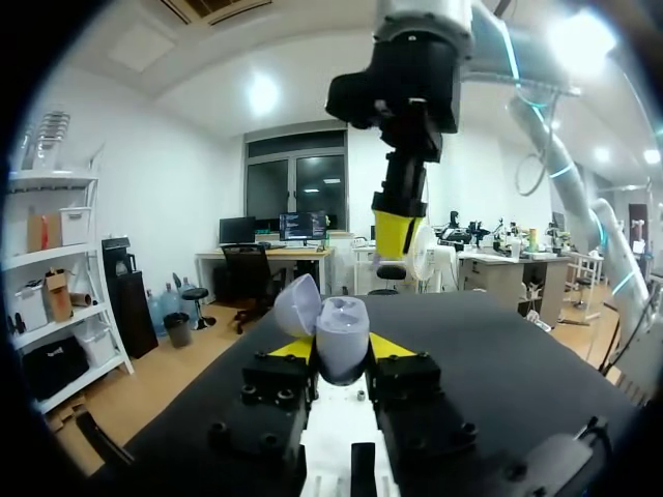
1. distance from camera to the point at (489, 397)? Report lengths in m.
around 0.2 m
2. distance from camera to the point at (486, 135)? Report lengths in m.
around 2.2 m
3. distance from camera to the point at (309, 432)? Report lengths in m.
around 0.2 m
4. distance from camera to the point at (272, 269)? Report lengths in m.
around 2.4 m
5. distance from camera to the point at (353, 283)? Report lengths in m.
around 2.8 m
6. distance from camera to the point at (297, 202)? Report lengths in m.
around 3.1 m
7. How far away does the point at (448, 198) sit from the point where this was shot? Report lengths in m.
around 2.5 m
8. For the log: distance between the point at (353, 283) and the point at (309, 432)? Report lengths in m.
around 2.6 m
